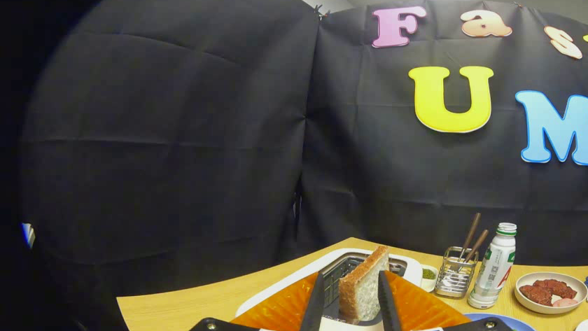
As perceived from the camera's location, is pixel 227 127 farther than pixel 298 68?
No

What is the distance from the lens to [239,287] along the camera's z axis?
43.9 centimetres

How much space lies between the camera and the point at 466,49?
56.4cm

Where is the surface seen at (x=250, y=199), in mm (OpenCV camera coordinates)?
(-160, 132, 788)

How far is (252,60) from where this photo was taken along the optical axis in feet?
2.481

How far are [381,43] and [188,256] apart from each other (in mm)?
1195

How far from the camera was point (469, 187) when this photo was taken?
0.535 metres

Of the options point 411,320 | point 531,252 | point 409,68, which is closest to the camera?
point 411,320

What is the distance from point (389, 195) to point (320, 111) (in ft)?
1.555

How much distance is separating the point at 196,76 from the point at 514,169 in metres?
1.071

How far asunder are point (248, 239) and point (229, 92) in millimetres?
594

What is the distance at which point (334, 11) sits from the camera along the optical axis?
951mm

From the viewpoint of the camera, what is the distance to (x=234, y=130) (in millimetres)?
743

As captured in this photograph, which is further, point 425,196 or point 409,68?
point 409,68

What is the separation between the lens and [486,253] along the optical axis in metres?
0.260

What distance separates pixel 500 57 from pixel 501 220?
696 mm

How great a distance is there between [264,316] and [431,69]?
2.999 ft

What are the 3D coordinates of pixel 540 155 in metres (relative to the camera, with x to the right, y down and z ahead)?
(0.742, -0.057, 0.373)

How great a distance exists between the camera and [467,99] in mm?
564

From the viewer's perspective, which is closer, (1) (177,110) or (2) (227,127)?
(1) (177,110)

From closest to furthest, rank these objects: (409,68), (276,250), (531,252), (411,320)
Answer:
(411,320) < (531,252) < (409,68) < (276,250)

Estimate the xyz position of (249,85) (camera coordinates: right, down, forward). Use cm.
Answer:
(-17.7, -33.0, 76.3)

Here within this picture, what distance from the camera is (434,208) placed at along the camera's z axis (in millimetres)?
601
